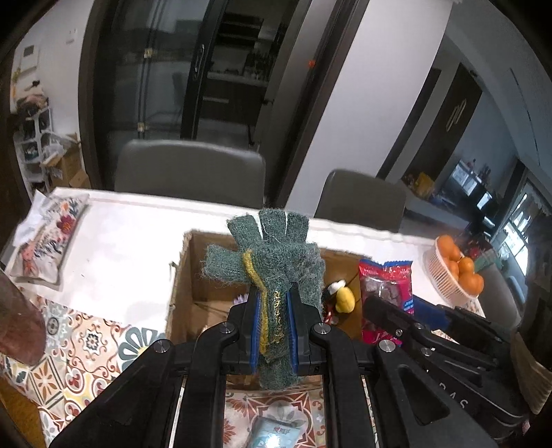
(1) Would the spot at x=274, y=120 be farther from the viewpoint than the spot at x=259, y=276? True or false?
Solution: True
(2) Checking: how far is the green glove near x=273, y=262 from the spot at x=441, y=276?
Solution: Roughly 63.1 cm
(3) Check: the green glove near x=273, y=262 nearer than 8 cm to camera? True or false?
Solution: False
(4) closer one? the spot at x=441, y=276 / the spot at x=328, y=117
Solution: The spot at x=441, y=276
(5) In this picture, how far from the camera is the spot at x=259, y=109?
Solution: Roughly 264.9 cm
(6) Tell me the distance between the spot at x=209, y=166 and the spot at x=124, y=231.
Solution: Roughly 23.7 cm
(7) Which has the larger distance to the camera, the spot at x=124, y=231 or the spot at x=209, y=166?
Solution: The spot at x=209, y=166
